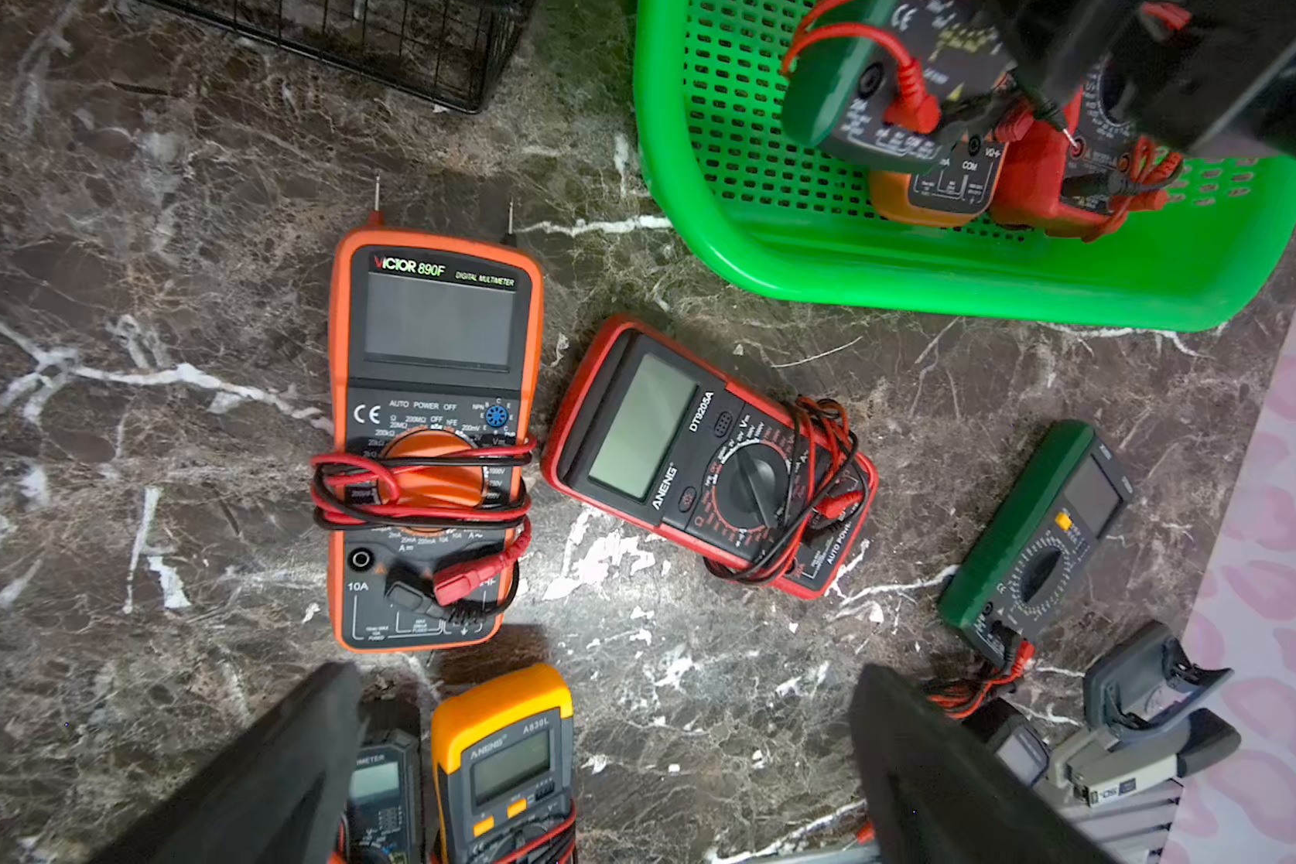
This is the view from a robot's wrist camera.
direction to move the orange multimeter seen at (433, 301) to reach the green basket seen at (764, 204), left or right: right
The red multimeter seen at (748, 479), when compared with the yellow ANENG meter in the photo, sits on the right.
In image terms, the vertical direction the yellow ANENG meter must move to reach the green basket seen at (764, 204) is up.
